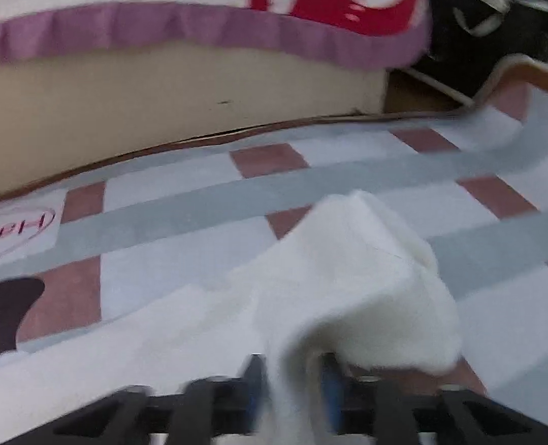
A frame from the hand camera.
Tell me how much more distant the spot at pixel x=29, y=127 is than the spot at pixel x=92, y=442. 0.274 m
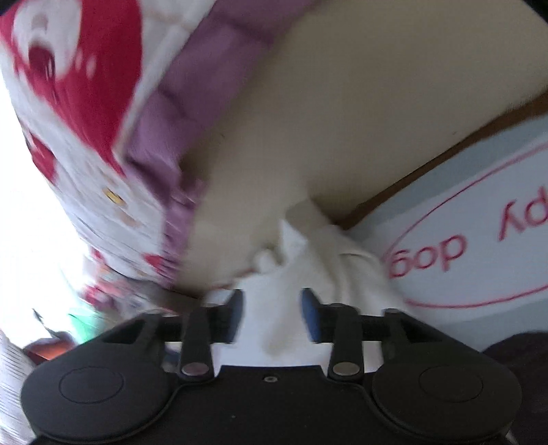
Tell me how much more distant the spot at pixel x=115, y=306 is than the spot at pixel x=194, y=346. 0.770 m
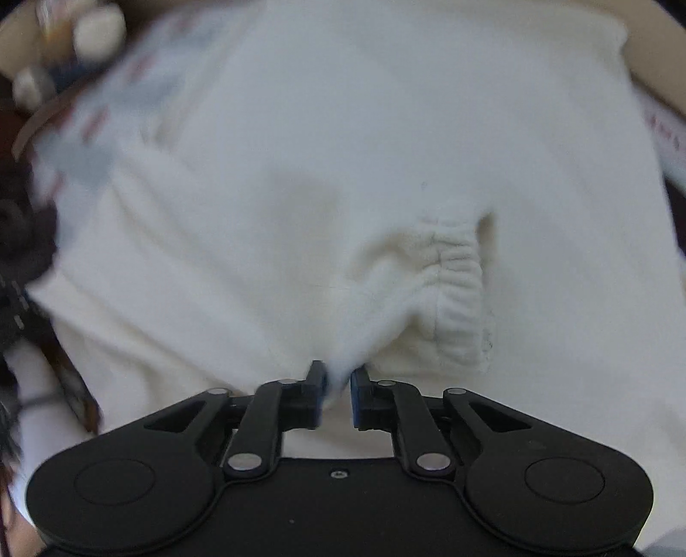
Tell me how much more distant the spot at pixel x=381, y=130 is than the spot at pixel x=598, y=286. 0.056 m
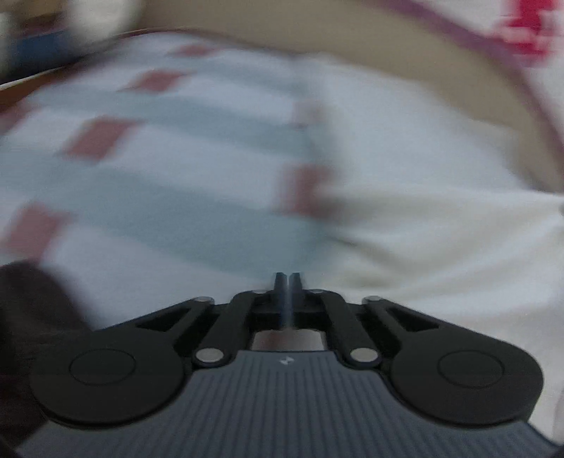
Tell me how much more distant the spot at pixel x=418, y=83 is than the spot at pixel x=128, y=304. 0.263 m
